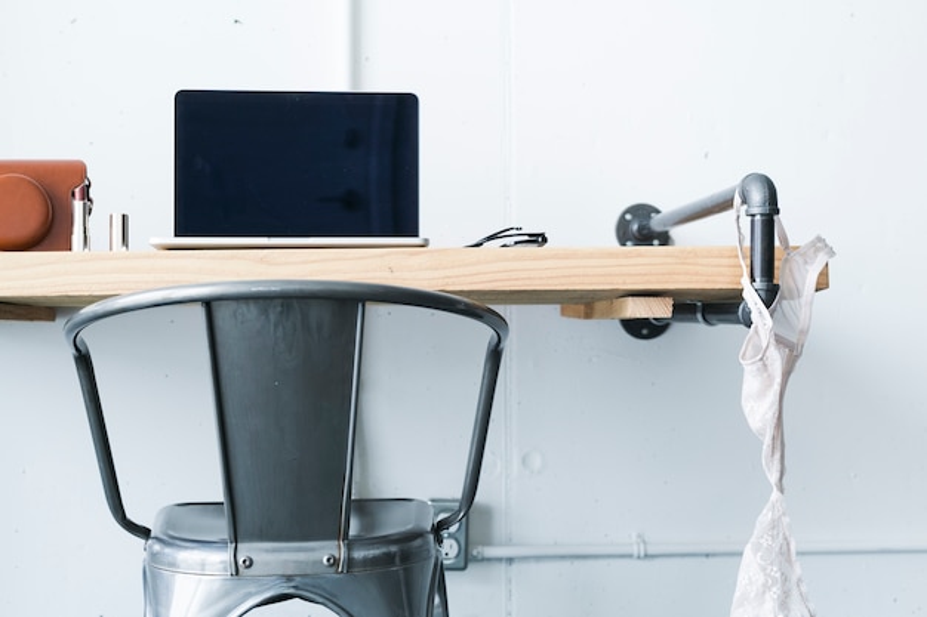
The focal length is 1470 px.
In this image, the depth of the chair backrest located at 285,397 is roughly 154.0cm.
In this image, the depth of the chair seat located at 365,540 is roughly 160.1cm.
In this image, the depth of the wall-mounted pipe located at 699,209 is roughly 195.7cm.
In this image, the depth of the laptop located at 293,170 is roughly 202.9cm.
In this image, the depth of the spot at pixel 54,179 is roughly 202.4cm.
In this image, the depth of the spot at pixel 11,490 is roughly 218.6cm.
